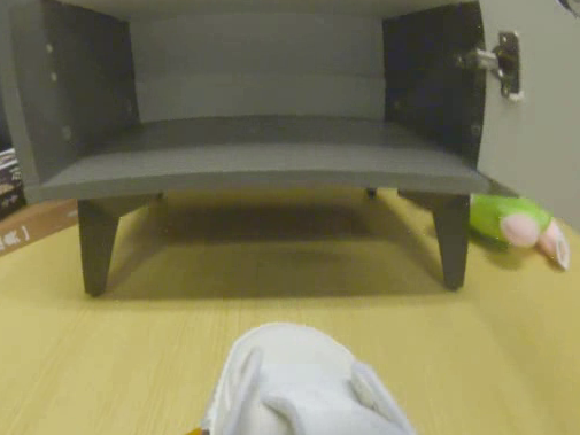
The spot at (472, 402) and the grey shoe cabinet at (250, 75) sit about 0.47 meters from each other.
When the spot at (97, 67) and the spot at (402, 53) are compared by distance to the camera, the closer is the spot at (97, 67).
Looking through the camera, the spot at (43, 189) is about 0.22 meters away.
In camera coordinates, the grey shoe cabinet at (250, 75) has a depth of 0.47 meters.
